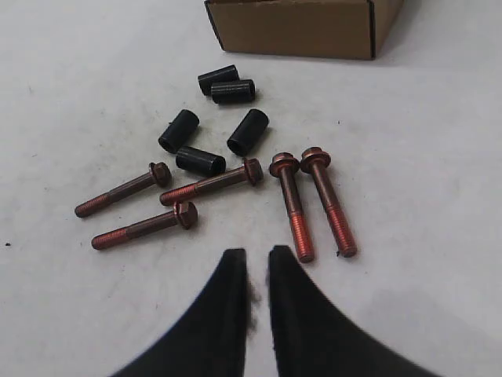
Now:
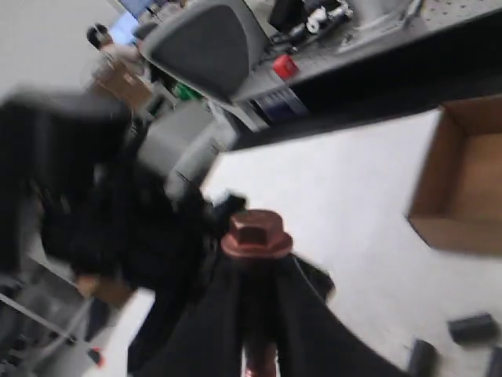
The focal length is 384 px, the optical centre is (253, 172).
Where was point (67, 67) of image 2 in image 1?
out of view
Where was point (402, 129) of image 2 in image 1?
out of view
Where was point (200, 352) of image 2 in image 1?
on the gripper
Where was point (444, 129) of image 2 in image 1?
out of view
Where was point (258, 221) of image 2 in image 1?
moved
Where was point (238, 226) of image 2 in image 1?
moved
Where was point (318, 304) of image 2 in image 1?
on the gripper
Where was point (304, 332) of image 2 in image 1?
on the gripper
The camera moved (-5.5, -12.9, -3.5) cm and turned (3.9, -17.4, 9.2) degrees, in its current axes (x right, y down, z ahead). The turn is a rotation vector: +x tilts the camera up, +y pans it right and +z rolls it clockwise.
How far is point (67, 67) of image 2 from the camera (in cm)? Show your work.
In image 1: out of view, so can't triangulate
Depth ~ 234.6 cm
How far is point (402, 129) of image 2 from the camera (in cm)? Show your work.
In image 1: out of view, so can't triangulate
Depth ~ 46.1 cm
